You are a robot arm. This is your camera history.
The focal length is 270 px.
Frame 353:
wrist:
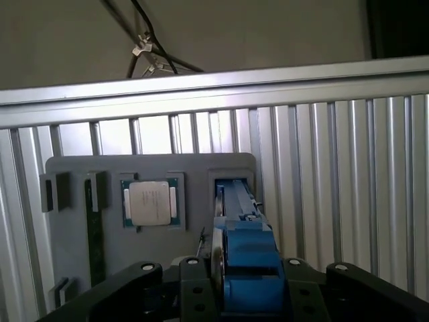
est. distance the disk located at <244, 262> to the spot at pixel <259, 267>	0.006 m
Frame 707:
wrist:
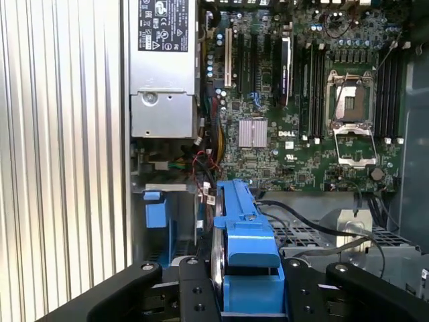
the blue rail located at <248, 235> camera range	0.103 m
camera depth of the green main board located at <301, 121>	0.427 m
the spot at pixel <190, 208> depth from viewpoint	0.441 m
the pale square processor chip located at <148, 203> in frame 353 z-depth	0.251 m
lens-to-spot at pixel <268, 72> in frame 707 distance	0.425 m
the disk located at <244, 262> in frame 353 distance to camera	0.110 m
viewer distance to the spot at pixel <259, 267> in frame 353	0.110 m
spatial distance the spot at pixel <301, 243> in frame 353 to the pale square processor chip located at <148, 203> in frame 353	0.162 m
